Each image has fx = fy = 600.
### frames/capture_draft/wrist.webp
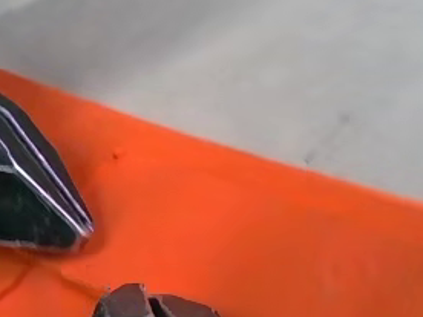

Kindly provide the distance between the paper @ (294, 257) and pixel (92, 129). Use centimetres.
approx. 5.3 cm
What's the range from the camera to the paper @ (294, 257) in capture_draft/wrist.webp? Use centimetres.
approx. 10.5 cm
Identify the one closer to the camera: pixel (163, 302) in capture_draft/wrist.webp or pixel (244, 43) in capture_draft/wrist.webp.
pixel (163, 302) in capture_draft/wrist.webp
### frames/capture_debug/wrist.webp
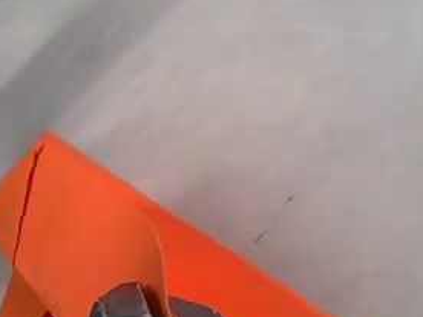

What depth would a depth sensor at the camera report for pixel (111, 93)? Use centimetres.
approx. 22.2 cm
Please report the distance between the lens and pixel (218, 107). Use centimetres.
approx. 18.9 cm
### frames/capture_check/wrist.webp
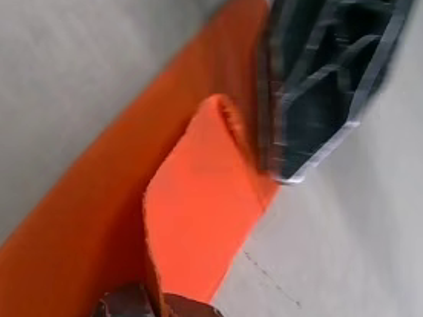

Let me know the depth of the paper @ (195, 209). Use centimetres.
approx. 12.5 cm
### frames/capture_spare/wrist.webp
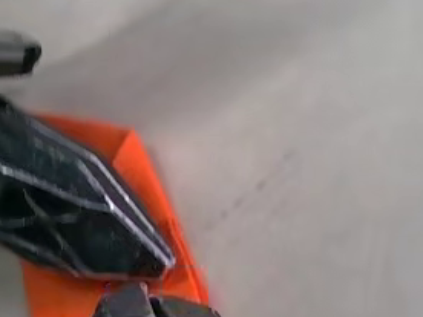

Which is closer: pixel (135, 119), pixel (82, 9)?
pixel (135, 119)
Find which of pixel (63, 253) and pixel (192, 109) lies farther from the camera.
pixel (192, 109)
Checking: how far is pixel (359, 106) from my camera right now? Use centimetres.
approx. 13.6 cm
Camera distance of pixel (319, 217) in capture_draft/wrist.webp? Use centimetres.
approx. 11.0 cm
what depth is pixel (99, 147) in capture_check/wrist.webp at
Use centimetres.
approx. 11.2 cm
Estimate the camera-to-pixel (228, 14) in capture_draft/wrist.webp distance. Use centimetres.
approx. 15.8 cm
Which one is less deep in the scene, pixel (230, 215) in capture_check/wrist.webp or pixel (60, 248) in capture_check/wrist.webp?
pixel (60, 248) in capture_check/wrist.webp
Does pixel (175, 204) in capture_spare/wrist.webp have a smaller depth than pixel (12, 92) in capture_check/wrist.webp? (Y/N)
N
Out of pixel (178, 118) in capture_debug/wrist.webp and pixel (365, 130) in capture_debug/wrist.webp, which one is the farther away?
pixel (178, 118) in capture_debug/wrist.webp
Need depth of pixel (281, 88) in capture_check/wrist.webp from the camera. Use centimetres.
approx. 13.1 cm
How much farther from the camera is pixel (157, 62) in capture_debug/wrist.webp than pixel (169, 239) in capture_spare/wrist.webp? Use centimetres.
10.0 cm
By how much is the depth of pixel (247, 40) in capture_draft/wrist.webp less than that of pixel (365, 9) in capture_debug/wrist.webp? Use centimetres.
3.0 cm
